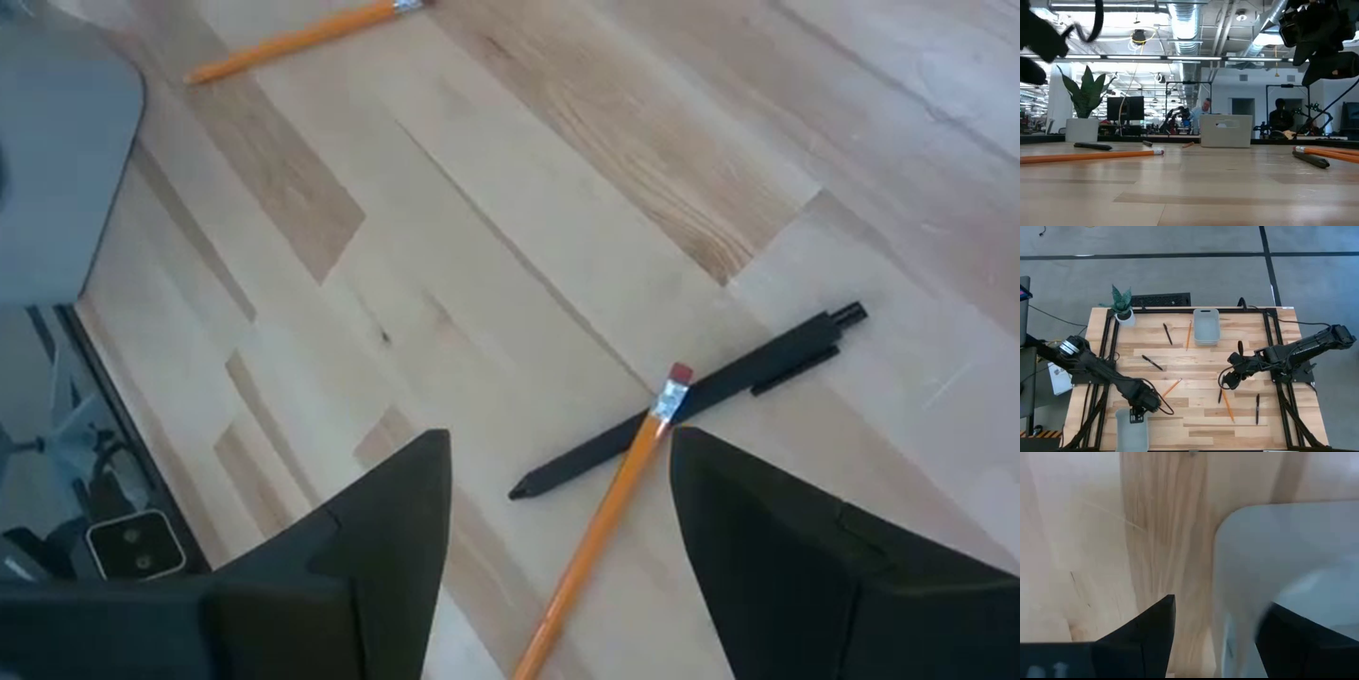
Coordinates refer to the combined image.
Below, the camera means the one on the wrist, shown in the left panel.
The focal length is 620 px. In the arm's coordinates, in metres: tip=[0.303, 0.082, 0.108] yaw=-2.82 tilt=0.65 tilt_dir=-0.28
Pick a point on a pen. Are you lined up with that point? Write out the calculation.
Pen: pixel (690, 401)
Going straight down, the gripper lands at: (714, 396)
Gap right in the image ≈ -0.008 m
Gap up in the image ≈ -0.003 m
Image right, in the arm's axes = (cos(yaw), sin(yaw)) = (cos(-2.82), sin(-2.82)) = (-0.949, -0.316)
Image up, in the arm's axes = (-sin(yaw), cos(yaw)) = (0.316, -0.949)
Move = gap right × image right + gap up × image up = -0.008 × (-0.949, -0.316) + (-0.003) × (0.316, -0.949) = (0.007, 0.005) m
Goal = tip + move = (0.303, 0.082) + (0.007, 0.005) = (0.310, 0.087) m
Distance to move = √(0.007² + 0.005²) = 0.009 m
Lined up (within 0.02 m)? 0.009 < 0.02, so yes
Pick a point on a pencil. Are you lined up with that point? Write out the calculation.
Pencil: pixel (601, 525)
Going straight down, the gripper lands at: (714, 396)
Gap right in the image ≈ -0.040 m
Gap up in the image ≈ -0.050 m
Image right, in the arm's axes = (cos(yaw), sin(yaw)) = (cos(-2.82), sin(-2.82)) = (-0.949, -0.316)
Image up, in the arm's axes = (-sin(yaw), cos(yaw)) = (0.316, -0.949)
Move = gap right × image right + gap up × image up = -0.040 × (-0.949, -0.316) + (-0.050) × (0.316, -0.949) = (0.022, 0.060) m
Goal = tip + move = (0.303, 0.082) + (0.022, 0.060) = (0.325, 0.142) m
Distance to move = √(0.022² + 0.060²) = 0.064 m
Lined up (within 0.02 m)? 0.064 ≥ 0.02, so no
